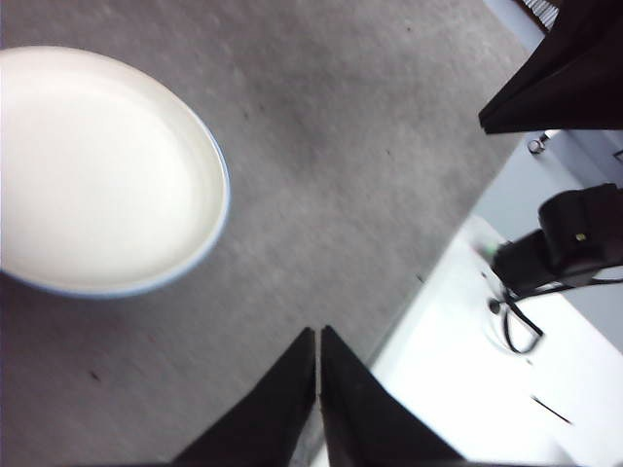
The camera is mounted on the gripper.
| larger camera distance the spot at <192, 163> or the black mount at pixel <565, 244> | The black mount at pixel <565, 244>. |
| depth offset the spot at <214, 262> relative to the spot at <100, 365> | 71mm. |
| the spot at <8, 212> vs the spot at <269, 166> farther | The spot at <269, 166>. |
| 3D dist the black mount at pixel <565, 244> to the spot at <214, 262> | 351mm. |
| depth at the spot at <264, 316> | 376mm. |
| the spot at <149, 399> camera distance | 310mm. |
